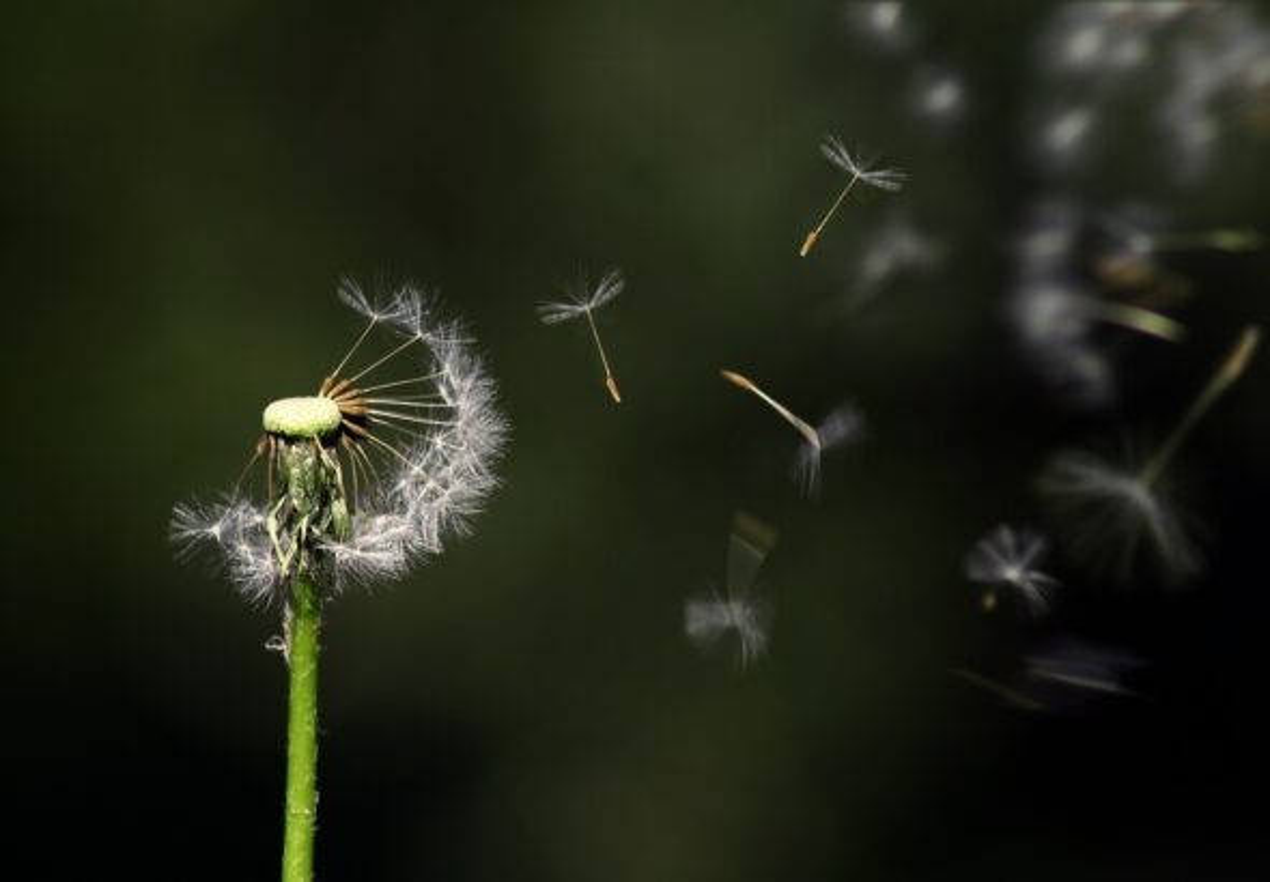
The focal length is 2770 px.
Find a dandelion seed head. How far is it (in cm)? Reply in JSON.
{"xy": [367, 461], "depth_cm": 30.4}
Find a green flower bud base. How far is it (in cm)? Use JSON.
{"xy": [302, 418], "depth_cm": 28.3}
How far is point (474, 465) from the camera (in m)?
0.347
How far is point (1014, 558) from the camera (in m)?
0.448
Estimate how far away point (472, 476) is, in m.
0.345
